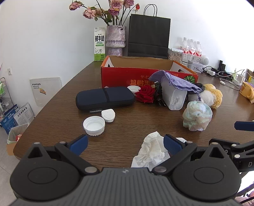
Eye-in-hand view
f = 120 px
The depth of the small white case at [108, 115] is 0.24 m.
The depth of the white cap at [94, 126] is 0.21 m.
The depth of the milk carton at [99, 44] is 0.69 m.
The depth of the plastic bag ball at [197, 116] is 0.19 m.
